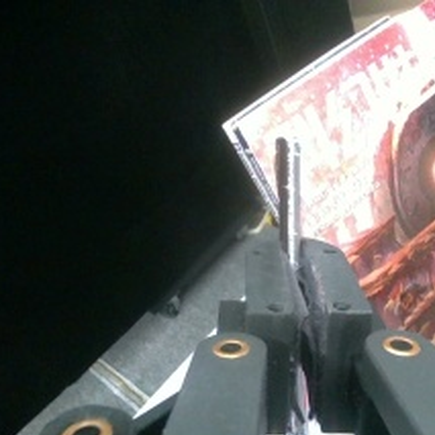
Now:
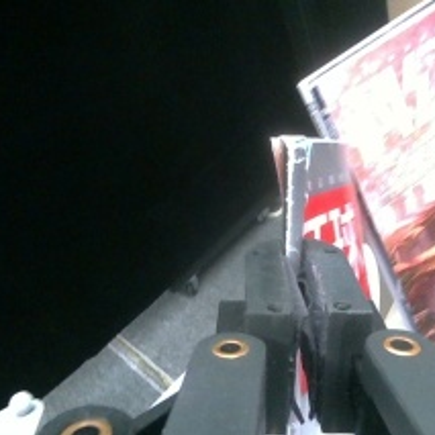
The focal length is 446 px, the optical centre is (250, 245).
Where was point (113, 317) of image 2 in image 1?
[93, 342]
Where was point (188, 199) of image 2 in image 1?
[166, 219]
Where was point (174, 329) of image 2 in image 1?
[156, 351]
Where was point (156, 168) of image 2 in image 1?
[131, 191]
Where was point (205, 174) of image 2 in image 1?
[181, 194]
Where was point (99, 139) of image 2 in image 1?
[71, 165]
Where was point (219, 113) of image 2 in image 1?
[193, 134]
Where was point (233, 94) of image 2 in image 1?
[206, 115]
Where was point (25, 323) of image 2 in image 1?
[2, 353]
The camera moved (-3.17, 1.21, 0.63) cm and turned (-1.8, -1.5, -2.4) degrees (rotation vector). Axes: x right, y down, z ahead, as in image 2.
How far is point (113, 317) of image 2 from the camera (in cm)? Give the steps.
In image 1: (93, 342)
Lens distortion: small
Without the rotation = (93, 342) rotated by (1.8, 1.5, 2.4) degrees = (103, 320)
Disparity in x = 103 − 113 = -10 px
Pixels from centre = 103 − 250 = -147 px
Depth = (focal length × move right − pixels from centre × move ahead) ÷ disparity = (446 × (-3.17) − (-147) × 0.63) ÷ (-10) = (-1413.82 − (-92.61)) ÷ (-10) = -1321.21 ÷ (-10) = 132.1 cm
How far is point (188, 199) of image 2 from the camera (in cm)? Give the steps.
In image 1: (166, 219)
Lens distortion: small
Without the rotation = (166, 219) rotated by (1.8, 1.5, 2.4) degrees = (179, 202)
Disparity in x = 179 − 188 = -9 px, too small to triangulate
Depth by eye ≈ 138.9 cm
